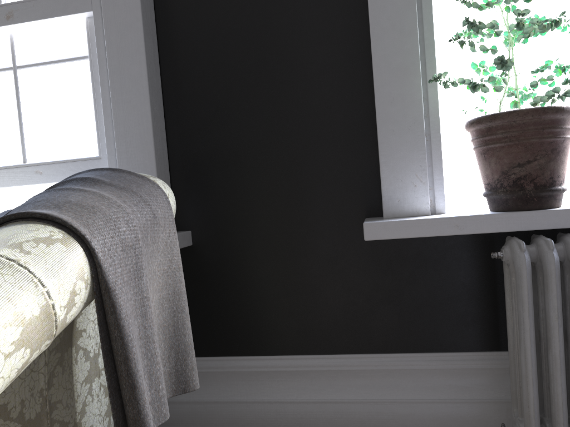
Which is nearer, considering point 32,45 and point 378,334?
point 378,334

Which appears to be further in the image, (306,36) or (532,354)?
(306,36)

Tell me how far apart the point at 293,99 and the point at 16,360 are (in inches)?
65.2

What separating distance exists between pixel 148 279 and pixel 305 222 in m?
1.14

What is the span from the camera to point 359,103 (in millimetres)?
2062

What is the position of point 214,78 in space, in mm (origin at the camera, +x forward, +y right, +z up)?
(2171, -312, 640)

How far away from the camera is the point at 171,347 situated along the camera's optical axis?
118 centimetres

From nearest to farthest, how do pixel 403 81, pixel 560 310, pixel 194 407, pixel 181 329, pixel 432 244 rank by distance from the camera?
pixel 181 329 → pixel 560 310 → pixel 403 81 → pixel 432 244 → pixel 194 407

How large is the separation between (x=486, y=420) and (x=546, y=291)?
0.69m

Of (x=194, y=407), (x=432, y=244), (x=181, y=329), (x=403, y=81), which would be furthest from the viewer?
(x=194, y=407)

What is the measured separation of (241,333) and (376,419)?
69 cm

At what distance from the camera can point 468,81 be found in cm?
176

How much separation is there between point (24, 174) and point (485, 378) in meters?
2.24

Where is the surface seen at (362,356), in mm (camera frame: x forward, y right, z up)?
(2122, 334, -571)

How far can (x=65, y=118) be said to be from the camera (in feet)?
7.50

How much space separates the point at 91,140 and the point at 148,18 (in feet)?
1.98

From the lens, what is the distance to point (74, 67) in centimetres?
226

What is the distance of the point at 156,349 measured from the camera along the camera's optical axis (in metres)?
1.01

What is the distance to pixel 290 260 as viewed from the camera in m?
2.16

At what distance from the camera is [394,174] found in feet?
6.30

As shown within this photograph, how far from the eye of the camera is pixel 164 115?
223 centimetres

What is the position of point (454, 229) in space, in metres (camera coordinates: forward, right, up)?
(1.74, 0.60, -0.02)

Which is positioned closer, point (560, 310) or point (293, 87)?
point (560, 310)
